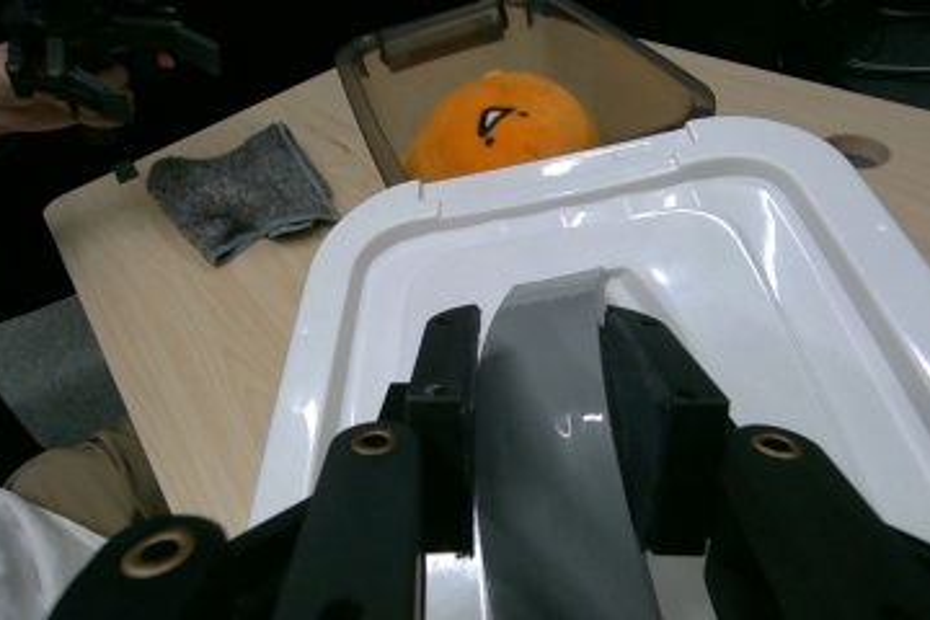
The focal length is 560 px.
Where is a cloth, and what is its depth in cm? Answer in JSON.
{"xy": [241, 187], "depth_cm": 45.5}
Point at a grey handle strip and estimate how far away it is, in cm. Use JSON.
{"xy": [546, 337], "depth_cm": 9.0}
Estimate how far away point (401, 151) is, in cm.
42.9
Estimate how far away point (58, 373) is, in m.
1.38
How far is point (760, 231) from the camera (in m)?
0.17
